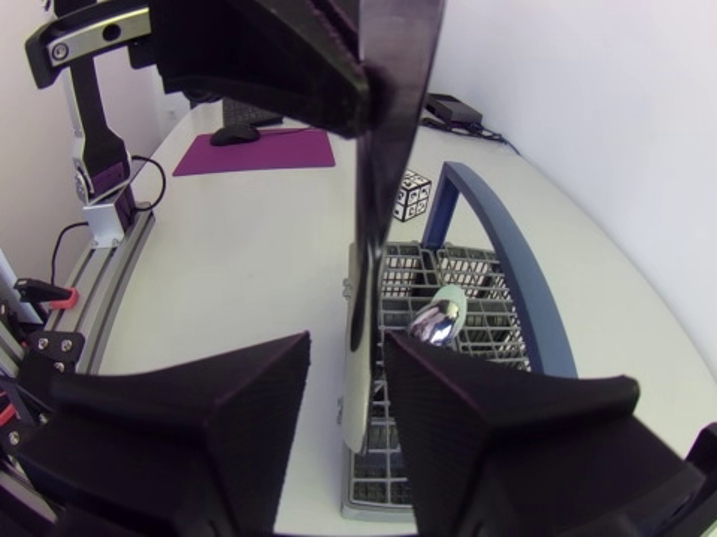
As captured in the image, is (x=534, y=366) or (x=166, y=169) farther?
(x=166, y=169)

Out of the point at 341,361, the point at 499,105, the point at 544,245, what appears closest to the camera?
the point at 341,361

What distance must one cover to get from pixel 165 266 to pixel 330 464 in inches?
13.52

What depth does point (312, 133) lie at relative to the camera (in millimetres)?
817

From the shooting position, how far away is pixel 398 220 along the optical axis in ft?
1.79

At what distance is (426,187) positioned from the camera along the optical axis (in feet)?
1.75

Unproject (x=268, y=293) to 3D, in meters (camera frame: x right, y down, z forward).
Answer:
(-0.111, 0.031, 0.408)

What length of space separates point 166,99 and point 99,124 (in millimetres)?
2553

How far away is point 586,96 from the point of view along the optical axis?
22.94 inches

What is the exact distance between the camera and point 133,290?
1.260 ft

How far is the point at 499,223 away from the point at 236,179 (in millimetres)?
568

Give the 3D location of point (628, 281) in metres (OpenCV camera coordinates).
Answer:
(0.495, 0.031, 0.479)

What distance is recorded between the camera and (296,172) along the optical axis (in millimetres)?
653

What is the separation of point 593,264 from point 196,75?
2.085ft

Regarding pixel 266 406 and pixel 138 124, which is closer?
pixel 266 406

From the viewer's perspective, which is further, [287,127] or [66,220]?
[66,220]

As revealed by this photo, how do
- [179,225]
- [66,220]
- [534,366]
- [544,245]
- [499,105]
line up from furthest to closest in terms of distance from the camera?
[66,220], [499,105], [544,245], [179,225], [534,366]

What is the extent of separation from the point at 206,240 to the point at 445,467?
0.49 meters

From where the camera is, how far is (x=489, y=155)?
2.704 feet

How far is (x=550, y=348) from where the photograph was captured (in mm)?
112

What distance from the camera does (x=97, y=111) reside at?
307 millimetres

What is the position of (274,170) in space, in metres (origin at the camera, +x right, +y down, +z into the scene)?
(-0.170, -0.196, 0.650)

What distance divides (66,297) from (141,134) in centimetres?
247.1
